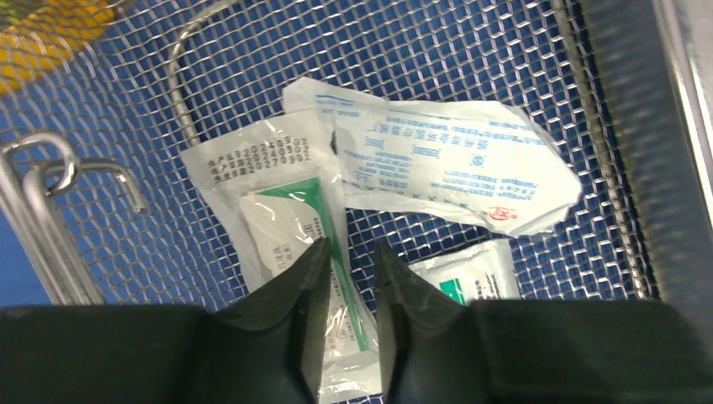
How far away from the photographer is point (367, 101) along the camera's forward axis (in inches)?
5.14

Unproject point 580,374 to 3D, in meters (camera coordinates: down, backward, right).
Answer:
(0.014, -0.031, 0.019)

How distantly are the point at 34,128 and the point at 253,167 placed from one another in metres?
0.102

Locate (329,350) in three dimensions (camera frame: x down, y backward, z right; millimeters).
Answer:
(63, -156, -12)

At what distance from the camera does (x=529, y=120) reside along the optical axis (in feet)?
0.417

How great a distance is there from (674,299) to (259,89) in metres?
0.182

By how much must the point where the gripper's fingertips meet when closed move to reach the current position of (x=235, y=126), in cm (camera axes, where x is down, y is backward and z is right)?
(-5.0, -0.1, -4.7)

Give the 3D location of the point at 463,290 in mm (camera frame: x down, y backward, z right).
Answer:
(35, -146, 43)

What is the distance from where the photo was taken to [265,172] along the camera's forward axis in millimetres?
145

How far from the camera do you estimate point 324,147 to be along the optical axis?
0.457ft

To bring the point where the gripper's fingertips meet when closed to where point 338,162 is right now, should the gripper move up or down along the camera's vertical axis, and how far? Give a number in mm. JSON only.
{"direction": "up", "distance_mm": 34}

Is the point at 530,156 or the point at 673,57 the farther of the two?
the point at 530,156

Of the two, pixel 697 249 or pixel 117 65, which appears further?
pixel 117 65

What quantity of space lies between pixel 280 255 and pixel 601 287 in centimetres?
13.4

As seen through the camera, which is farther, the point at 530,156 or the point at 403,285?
the point at 530,156

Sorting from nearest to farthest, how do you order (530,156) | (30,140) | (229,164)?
(30,140) < (530,156) < (229,164)

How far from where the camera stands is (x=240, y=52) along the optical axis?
145 millimetres

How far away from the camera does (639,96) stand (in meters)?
0.116

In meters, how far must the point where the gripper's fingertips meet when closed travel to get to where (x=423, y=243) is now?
0.031

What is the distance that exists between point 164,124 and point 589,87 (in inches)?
6.74

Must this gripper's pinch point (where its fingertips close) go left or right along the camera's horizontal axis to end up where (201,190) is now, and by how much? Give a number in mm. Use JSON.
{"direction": "left", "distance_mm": 61}

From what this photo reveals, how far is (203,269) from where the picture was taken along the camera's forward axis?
164mm

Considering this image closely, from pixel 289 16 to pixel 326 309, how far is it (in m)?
0.116

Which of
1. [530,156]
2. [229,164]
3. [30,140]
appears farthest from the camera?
[229,164]

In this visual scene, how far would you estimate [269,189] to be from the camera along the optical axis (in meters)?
0.146

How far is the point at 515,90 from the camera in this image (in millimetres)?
140

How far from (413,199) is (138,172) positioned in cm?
12.0
